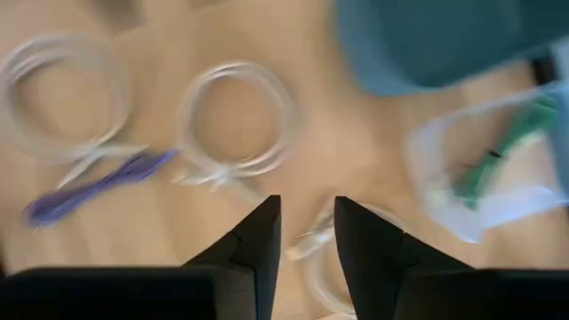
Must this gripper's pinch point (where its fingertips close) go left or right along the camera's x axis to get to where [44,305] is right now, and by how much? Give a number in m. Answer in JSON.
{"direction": "left", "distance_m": 0.039}

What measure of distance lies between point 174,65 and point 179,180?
14.2 centimetres

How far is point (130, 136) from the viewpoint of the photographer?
35.1 centimetres

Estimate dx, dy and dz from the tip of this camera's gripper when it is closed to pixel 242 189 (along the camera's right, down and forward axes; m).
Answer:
(-0.060, 0.019, 0.236)

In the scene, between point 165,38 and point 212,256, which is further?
point 165,38

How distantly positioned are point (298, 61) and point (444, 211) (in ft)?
0.897

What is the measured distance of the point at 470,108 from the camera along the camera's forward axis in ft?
1.249

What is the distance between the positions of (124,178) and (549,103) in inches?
20.99

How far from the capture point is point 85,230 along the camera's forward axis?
348 mm

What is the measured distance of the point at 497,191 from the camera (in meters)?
0.383

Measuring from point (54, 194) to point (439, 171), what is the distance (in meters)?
0.478

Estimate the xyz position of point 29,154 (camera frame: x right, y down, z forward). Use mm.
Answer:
(-304, -5, 343)

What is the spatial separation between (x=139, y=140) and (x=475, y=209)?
1.448 ft

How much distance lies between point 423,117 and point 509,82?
130 mm

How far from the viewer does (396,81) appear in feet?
0.882

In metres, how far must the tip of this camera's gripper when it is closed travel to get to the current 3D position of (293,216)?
0.262

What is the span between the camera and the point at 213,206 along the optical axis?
1.176 ft

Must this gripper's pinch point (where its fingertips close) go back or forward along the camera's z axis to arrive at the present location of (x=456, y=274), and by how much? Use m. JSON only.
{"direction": "back", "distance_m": 0.060}

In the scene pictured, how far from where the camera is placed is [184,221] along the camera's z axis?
1.167 ft

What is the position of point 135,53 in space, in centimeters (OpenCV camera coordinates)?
(-18.1, -12.8, 35.1)

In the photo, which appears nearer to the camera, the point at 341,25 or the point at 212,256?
the point at 212,256

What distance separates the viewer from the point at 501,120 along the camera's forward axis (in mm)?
383

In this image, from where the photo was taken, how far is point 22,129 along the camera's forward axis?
34.2cm

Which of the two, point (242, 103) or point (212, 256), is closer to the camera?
point (212, 256)

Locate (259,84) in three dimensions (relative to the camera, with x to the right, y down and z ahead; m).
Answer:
(-0.030, -0.092, 0.360)
